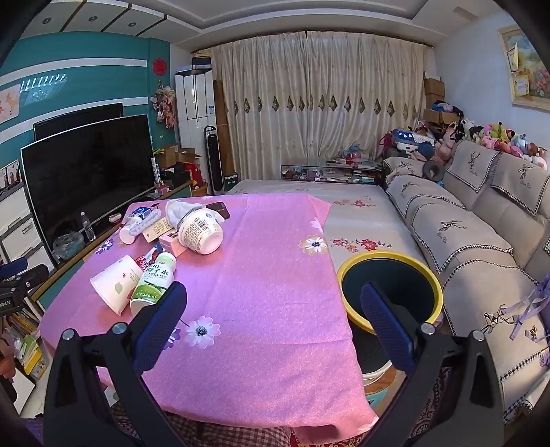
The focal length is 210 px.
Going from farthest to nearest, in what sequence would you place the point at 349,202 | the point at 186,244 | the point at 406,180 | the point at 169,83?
1. the point at 169,83
2. the point at 349,202
3. the point at 406,180
4. the point at 186,244

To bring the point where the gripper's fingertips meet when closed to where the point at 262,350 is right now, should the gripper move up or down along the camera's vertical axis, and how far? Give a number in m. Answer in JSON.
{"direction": "down", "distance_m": 0.116}

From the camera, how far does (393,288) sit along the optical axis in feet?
1.441

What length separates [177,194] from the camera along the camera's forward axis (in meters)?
2.096

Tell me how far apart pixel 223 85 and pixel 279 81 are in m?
0.811

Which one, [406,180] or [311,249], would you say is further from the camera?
[406,180]

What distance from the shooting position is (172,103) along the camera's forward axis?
2115 millimetres

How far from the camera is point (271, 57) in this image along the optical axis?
7.251 ft

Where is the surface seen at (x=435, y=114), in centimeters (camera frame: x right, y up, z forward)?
(183.9, 126.0, 163.1)

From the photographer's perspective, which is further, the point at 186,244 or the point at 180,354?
the point at 186,244

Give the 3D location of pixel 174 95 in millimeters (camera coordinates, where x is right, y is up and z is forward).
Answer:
(-1258, 1651, 2114)

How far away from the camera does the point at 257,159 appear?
117.02 inches

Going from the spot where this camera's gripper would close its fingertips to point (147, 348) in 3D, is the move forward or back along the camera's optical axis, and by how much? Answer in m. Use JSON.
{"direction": "back", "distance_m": 0.069}

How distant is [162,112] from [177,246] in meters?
2.438

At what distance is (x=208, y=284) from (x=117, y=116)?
7.094 feet

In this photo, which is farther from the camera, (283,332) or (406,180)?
(406,180)

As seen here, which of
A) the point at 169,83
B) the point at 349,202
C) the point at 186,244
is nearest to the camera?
the point at 186,244

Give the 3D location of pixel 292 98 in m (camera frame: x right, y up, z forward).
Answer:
(0.255, 1.721, 2.501)

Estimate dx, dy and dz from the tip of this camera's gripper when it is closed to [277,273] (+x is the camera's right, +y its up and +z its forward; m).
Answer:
(0.006, -0.046, 0.223)

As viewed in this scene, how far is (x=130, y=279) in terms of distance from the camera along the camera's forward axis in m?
0.268

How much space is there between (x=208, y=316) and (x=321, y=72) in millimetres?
2957

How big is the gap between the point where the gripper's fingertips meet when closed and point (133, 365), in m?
0.095

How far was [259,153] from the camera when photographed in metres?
2.926

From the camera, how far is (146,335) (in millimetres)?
62

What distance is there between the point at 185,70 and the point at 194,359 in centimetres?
298.9

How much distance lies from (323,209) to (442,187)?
163.2 centimetres

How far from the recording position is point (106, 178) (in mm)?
1443
